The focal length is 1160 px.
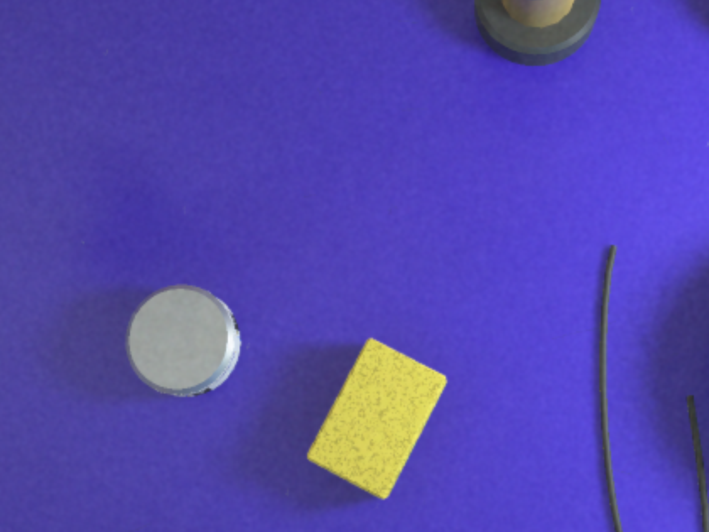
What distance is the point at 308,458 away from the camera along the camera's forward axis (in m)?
0.86

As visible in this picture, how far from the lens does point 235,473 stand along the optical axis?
89.9 centimetres

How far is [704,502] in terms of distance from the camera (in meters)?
0.86

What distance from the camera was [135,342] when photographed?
0.89 m

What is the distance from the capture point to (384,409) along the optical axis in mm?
860

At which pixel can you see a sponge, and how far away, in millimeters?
(377, 419), 859 millimeters

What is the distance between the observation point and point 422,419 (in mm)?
856

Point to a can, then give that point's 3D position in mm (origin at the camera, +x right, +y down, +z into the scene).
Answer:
(183, 342), at (-131, 58, 885)

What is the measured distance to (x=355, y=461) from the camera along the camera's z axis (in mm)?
855

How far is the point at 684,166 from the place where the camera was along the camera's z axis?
2.988ft
